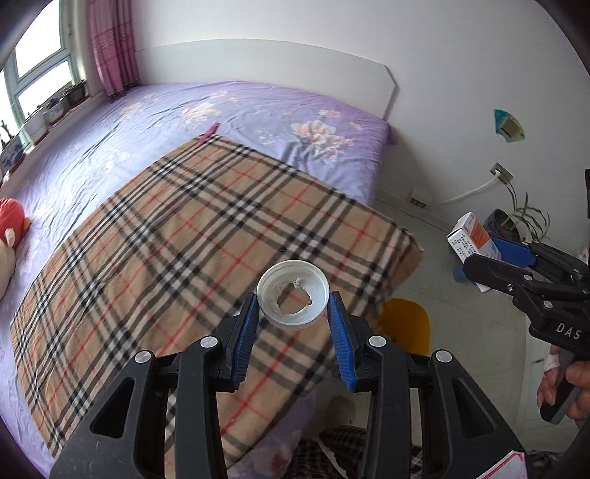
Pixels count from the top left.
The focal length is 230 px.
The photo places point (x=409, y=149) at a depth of 100.4 centimetres.
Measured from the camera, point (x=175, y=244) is 22.7 centimetres away.
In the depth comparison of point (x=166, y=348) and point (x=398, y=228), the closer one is point (x=166, y=348).
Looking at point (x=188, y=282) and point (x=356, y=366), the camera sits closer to point (x=356, y=366).
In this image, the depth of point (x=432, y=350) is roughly 86.2 centimetres.
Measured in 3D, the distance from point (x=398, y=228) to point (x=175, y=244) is 25.3 centimetres.
